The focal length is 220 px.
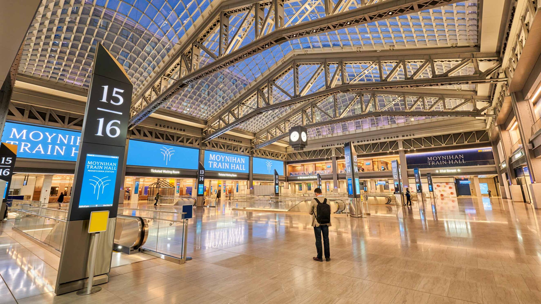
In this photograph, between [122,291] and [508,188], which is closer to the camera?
[122,291]

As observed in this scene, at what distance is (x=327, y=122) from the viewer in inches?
996

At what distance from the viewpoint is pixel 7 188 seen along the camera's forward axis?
43.8 feet

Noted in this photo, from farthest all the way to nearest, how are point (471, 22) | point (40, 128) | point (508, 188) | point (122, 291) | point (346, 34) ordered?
point (508, 188) → point (40, 128) → point (346, 34) → point (471, 22) → point (122, 291)

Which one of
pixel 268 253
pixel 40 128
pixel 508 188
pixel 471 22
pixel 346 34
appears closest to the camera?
pixel 268 253

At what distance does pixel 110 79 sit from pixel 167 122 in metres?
26.9

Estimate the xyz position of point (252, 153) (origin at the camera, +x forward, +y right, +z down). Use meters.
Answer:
(42.28, -3.46, 0.32)

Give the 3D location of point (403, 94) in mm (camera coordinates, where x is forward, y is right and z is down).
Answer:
(22500, 13566, -5853)

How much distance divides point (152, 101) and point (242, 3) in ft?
39.2

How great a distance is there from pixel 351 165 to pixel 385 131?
91.7 feet

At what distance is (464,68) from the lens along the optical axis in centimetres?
1977

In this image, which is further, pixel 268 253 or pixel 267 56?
pixel 267 56

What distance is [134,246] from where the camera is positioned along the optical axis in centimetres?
666

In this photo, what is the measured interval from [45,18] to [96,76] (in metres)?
14.5

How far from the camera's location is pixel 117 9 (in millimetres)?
14766

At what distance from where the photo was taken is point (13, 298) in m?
3.72

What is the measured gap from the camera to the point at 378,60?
17.2m

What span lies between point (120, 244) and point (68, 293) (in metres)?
3.29

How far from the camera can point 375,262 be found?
5336 millimetres

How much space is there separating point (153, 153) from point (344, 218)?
25639mm

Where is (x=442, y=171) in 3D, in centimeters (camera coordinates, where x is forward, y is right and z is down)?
(3631, 2828, 316)

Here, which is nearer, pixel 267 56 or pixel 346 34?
pixel 346 34

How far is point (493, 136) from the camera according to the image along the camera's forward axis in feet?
99.1
